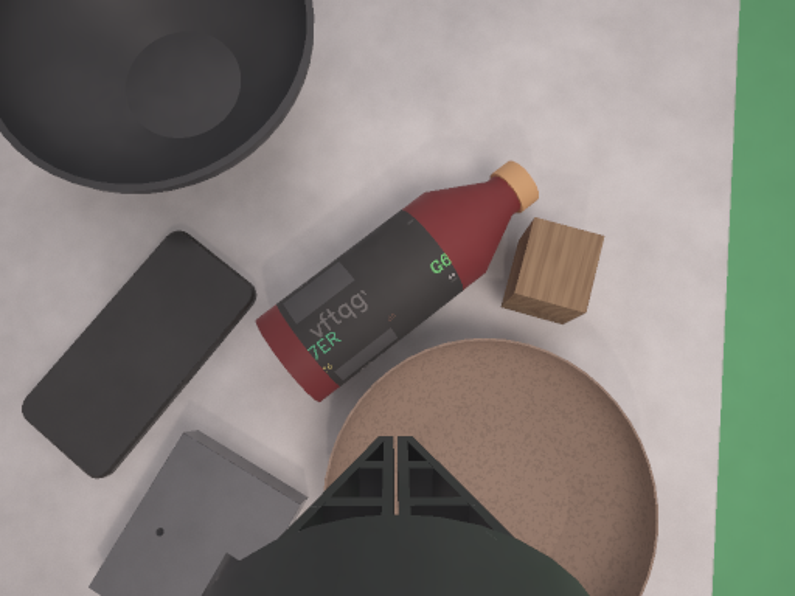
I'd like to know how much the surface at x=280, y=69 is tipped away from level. 41°
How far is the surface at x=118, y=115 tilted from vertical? 59°
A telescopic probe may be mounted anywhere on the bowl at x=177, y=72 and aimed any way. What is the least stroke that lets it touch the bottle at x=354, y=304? 7.8 cm
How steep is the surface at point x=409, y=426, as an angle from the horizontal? 23°
